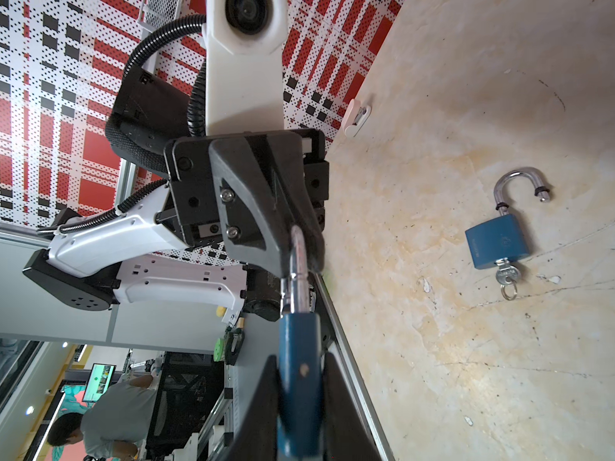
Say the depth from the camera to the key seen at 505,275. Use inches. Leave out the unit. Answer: 9.8
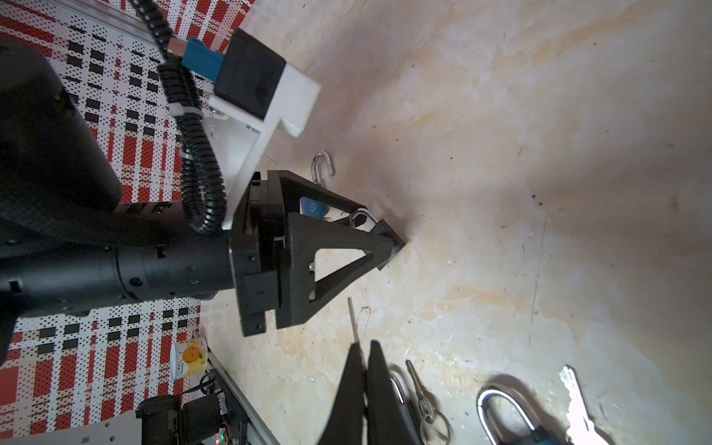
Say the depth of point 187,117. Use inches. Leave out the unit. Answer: 4.6
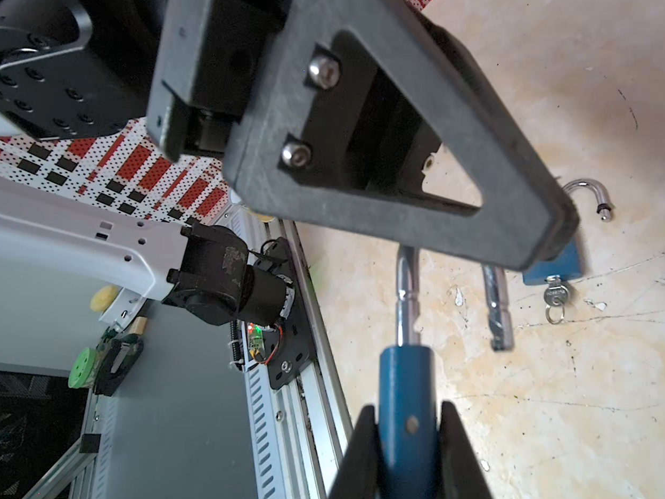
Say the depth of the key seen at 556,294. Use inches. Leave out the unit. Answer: 10.1
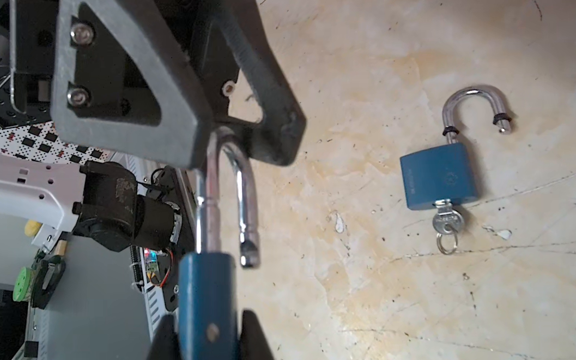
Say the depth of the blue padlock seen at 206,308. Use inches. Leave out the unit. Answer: 3.2
